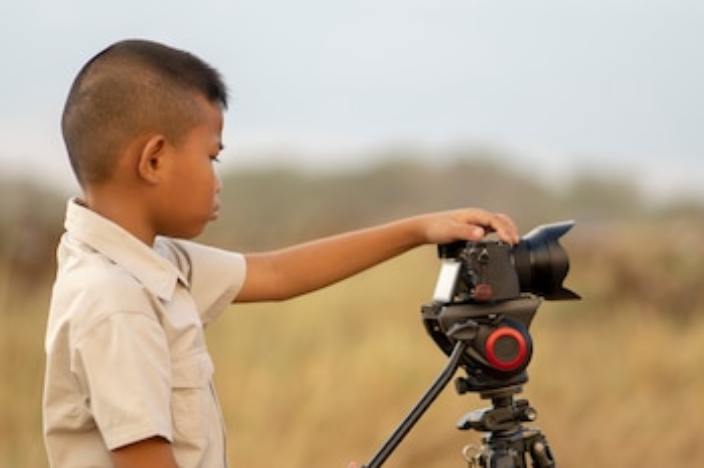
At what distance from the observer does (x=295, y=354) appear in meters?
8.87

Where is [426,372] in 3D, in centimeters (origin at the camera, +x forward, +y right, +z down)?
(872, 38, 71)

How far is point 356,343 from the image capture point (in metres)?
9.36

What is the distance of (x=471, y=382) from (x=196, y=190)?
1.87 feet

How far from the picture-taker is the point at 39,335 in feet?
27.3

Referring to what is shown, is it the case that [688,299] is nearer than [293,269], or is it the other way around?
[293,269]

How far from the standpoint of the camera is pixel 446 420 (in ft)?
27.5

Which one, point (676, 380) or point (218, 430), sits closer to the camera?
point (218, 430)

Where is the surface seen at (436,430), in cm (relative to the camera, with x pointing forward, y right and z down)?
(814, 40, 94)

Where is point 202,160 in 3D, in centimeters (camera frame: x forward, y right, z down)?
(290, -25, -13)

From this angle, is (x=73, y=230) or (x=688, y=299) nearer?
(x=73, y=230)

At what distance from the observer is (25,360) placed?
8.10 meters

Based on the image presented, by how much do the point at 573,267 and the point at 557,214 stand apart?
9.16m

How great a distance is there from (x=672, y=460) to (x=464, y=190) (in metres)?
18.2

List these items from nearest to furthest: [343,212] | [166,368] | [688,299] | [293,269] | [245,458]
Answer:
1. [166,368]
2. [293,269]
3. [245,458]
4. [688,299]
5. [343,212]

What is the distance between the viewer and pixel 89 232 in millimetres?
2889

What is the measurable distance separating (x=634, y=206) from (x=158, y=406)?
23.0 metres

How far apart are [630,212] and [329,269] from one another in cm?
2029

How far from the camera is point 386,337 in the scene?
9056mm

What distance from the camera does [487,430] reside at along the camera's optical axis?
2946 mm

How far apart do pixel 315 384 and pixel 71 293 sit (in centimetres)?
548

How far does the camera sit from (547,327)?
1122 cm

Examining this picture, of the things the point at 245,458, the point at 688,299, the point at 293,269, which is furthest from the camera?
the point at 688,299
